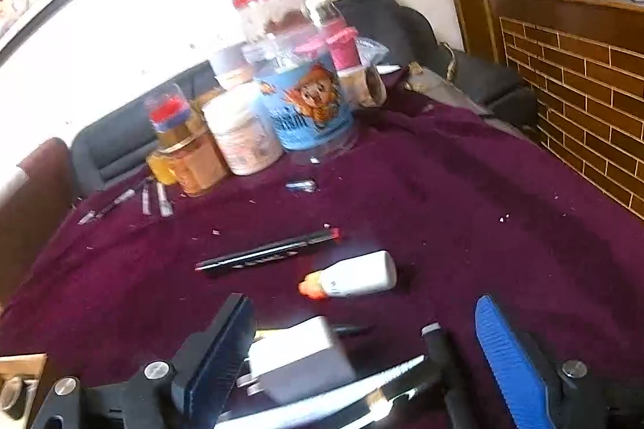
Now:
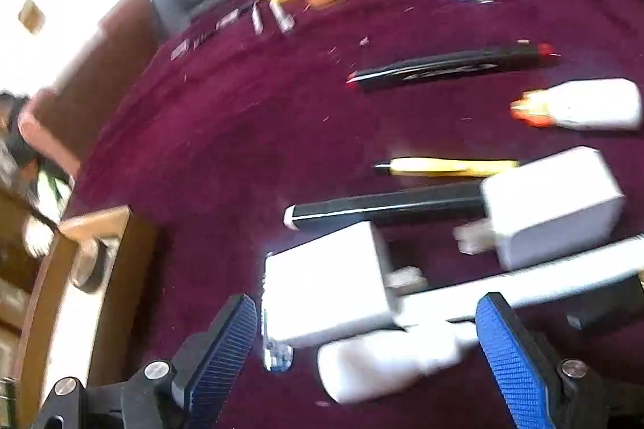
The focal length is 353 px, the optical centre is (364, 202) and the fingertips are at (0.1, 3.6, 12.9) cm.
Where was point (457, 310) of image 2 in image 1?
out of view
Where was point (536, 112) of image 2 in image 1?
[313, 289]
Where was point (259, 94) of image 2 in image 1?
[143, 271]
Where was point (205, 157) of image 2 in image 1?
[103, 320]
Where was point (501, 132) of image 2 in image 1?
[294, 306]
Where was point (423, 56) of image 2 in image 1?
[255, 246]
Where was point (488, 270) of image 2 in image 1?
[266, 406]
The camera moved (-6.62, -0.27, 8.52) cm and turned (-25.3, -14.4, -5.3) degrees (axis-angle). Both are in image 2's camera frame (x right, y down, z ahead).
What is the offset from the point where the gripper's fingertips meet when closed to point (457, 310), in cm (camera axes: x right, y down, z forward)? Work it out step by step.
Match in image 1: out of view, so can't triangulate
Depth: about 13.8 cm
Right of the camera: about 3.9 cm
Down from the camera: about 4.5 cm
From the fingertips = (right, down, depth) - fingertips = (3.9, 4.5, 13.8) - (0.1, 3.6, 12.9) = (3.8, 0.9, 0.9) cm
If I closed now, would that point be between the fingertips? maybe
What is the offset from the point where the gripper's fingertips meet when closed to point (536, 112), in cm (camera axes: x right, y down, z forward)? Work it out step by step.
Match in image 1: (313, 289)
Lens distortion: too large to triangulate
Depth: about 17.1 cm
Right of the camera: about 9.3 cm
Down from the camera: about -4.9 cm
From the fingertips = (right, down, depth) - fingertips = (9.3, -4.9, 17.1) - (0.1, 3.6, 12.9) = (9.2, -8.5, 4.2) cm
If I closed now, would that point be between the fingertips? no
